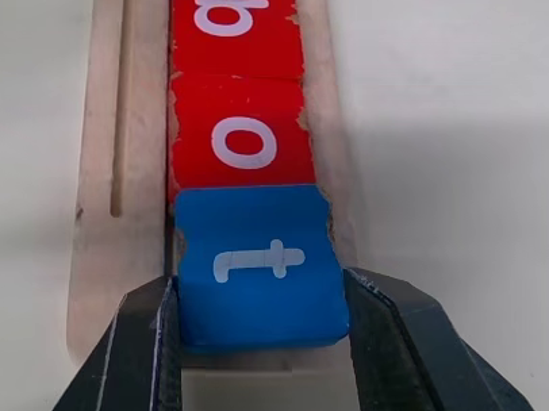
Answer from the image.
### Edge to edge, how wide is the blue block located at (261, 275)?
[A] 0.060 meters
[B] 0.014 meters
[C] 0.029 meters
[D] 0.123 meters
C

